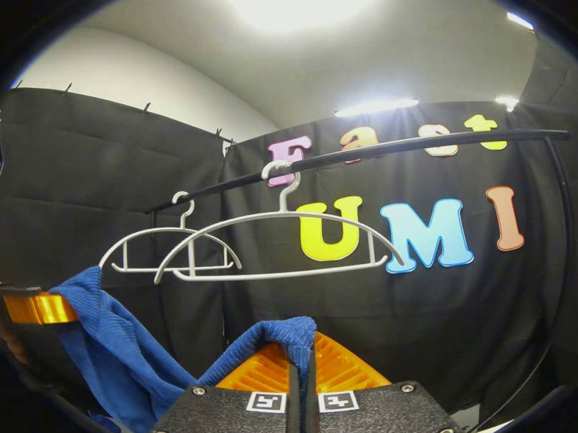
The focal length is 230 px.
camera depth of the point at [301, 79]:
212.7 cm.
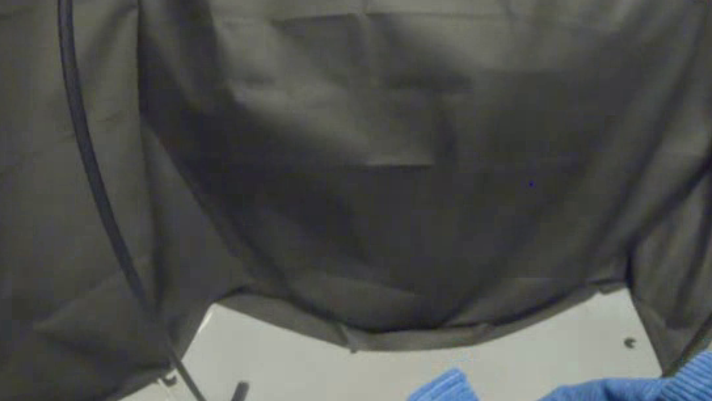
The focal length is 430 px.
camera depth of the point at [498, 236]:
99.7 cm.
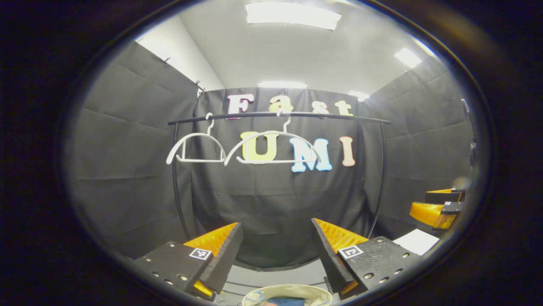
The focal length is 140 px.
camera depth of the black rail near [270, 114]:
46.4 cm.
